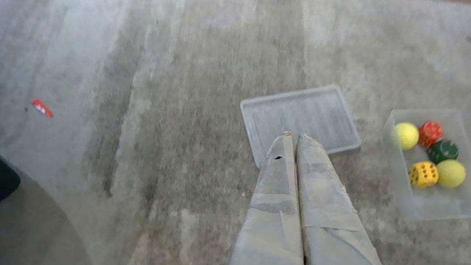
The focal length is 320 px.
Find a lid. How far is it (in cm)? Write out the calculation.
Pixel: (300, 119)
Edge pixels: (247, 134), (352, 115)
Size in pixels = sqrt((352 - 247)^2 + (134 - 115)^2) = 107 px
Actual size ≈ 27.7 cm
Distance = focal length * actual size / size in pixels = 320 * 27.7 / 107 = 82.8 cm
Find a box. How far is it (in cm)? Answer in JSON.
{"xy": [463, 208], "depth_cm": 77.0}
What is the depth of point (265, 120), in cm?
80.9
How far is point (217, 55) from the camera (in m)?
0.872
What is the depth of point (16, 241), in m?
0.661
